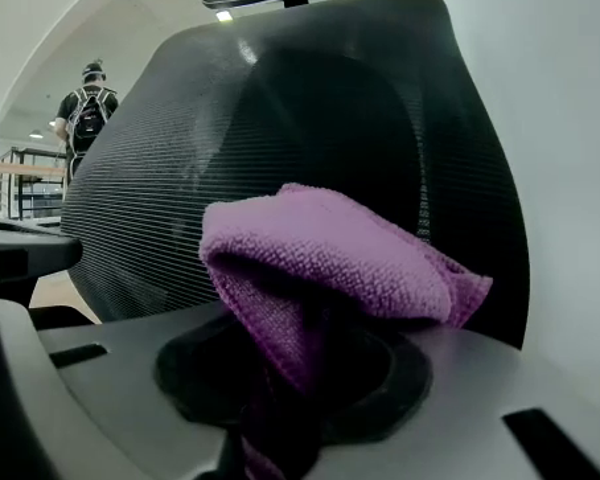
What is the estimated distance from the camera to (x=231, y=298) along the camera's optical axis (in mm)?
79

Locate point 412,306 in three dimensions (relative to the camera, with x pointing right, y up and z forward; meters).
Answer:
(0.040, -0.025, 0.066)

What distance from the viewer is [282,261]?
0.235 ft

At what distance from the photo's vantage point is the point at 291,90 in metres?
0.14

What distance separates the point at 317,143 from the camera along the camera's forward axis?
131 millimetres

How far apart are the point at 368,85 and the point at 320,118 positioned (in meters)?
0.05

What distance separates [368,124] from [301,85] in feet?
0.24

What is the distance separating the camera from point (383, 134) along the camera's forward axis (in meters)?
0.12

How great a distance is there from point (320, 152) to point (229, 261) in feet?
0.32

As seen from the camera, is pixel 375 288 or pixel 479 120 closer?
pixel 375 288

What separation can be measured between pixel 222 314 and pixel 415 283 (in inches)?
2.84

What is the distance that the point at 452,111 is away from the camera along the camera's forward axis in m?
0.11

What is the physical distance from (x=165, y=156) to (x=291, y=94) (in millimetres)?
136

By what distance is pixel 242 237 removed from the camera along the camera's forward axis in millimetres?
72

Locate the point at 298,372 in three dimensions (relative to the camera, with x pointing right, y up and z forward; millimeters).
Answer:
(-1, -57, 81)

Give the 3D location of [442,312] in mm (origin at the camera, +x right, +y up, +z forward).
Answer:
(54, -30, 68)

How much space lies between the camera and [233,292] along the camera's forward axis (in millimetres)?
79

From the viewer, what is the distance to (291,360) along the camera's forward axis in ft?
0.26

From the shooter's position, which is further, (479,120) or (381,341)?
(479,120)

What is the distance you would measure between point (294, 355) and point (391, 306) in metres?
0.04
